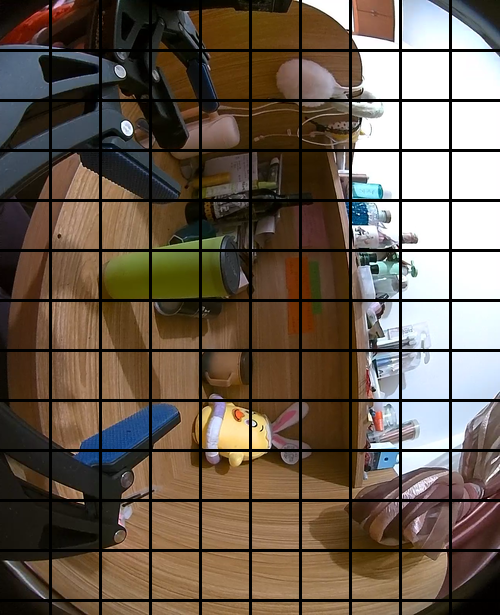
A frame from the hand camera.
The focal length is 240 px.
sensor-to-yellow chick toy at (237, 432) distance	0.45 m
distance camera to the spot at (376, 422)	0.36 m
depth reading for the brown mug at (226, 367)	0.54 m
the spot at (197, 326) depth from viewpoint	0.57 m
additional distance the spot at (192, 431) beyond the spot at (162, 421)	0.40 m
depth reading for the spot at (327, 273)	0.62 m
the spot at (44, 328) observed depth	0.18 m
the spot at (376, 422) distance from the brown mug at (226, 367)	0.35 m
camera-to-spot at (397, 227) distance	0.59 m
